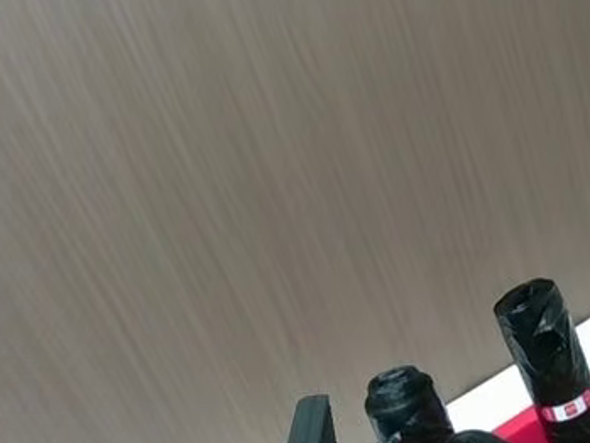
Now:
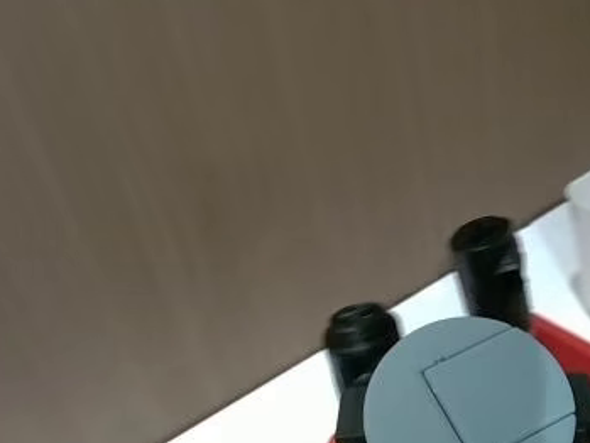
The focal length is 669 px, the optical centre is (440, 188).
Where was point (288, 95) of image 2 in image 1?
[369, 179]
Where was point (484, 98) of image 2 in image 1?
[573, 161]
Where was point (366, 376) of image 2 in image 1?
[398, 433]
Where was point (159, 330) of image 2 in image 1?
[271, 396]
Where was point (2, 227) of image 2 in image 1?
[135, 310]
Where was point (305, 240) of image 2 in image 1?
[400, 311]
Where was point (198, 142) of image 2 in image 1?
[291, 228]
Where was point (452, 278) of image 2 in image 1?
hidden
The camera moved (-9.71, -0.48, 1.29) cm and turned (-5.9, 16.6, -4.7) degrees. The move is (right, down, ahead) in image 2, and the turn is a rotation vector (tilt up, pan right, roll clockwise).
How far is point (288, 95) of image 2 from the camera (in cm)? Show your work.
In image 1: (369, 179)
Lens distortion: small
With the camera's turn undone = (369, 179) rotated by (5.9, -16.6, 4.7) degrees = (164, 91)
Parallax in x = 164 - 288 = -124 px
Pixels from centre = 164 - 440 = -276 px
Depth = (focal length × move right - pixels from centre × move ahead) / parallax = (669 × (-9.71) - (-276) × 1.29) / (-124) = (-6495.99 - (-356.04)) / (-124) = -6139.95 / (-124) = 49.5 cm
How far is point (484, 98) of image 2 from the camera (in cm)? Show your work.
In image 1: (573, 161)
Lens distortion: small
With the camera's turn undone = (573, 161) rotated by (5.9, -16.6, 4.7) degrees = (382, 95)
Parallax in x = 382 - 484 = -102 px
Pixels from centre = 382 - 440 = -58 px
Depth = (focal length × move right - pixels from centre × move ahead) / parallax = (669 × (-9.71) - (-58) × 1.29) / (-102) = (-6495.99 - (-74.82)) / (-102) = -6421.17 / (-102) = 63.0 cm
